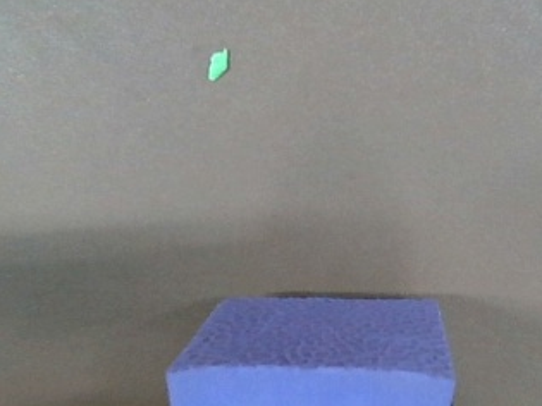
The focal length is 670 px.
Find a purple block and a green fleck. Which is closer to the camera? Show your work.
Purple block: at (277, 375), depth ≈ 12.2 cm
Green fleck: at (221, 59), depth ≈ 19.2 cm
Depths: 12.2 < 19.2
Answer: purple block
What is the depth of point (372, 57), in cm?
19.0
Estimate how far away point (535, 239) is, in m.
0.194
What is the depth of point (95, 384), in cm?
20.7
